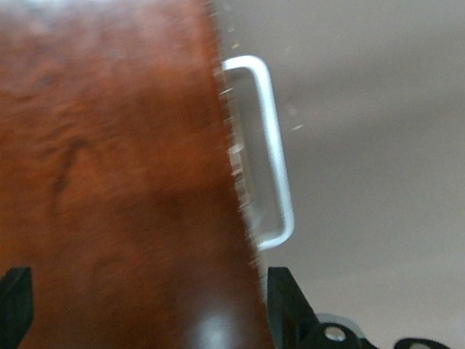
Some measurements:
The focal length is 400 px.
Which horizontal and vertical shift centers the end effector on the handle?
[A] left by 9.2 centimetres, down by 10.7 centimetres
[B] left by 9.2 centimetres, up by 10.7 centimetres
[C] right by 9.2 centimetres, down by 10.7 centimetres
[D] right by 9.2 centimetres, up by 10.7 centimetres

[D]

The handle: how far in front of the fingers, along the direction the hand points?
[A] 30.7 centimetres
[B] 44.8 centimetres
[C] 21.0 centimetres

[A]

